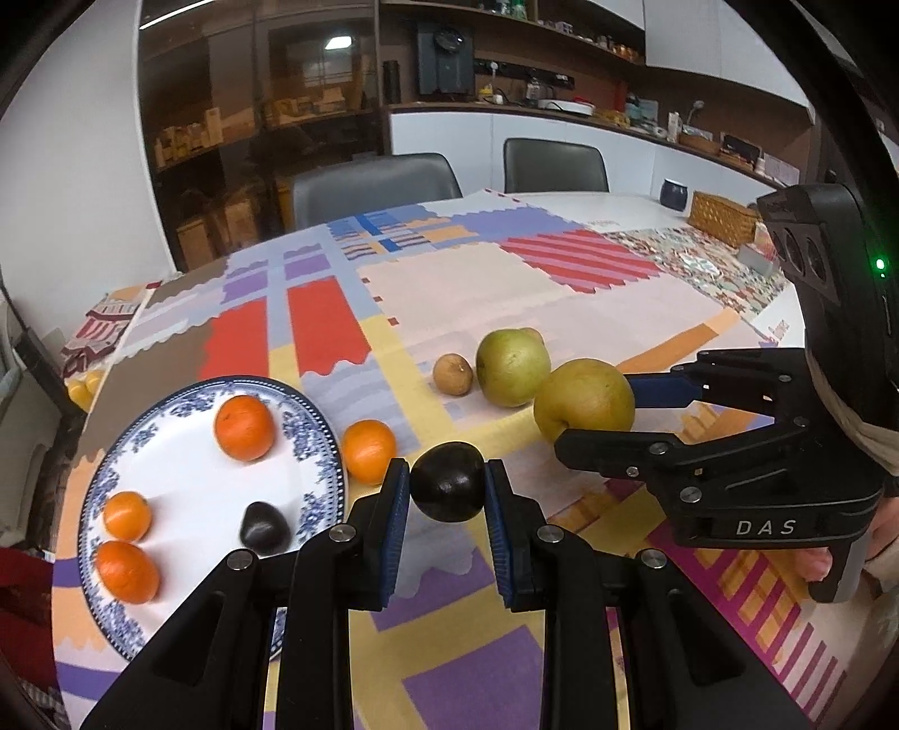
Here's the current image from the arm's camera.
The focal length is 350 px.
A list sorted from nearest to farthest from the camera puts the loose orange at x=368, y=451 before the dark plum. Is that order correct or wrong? wrong
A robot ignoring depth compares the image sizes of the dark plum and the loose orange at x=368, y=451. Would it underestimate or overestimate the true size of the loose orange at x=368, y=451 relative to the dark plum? underestimate
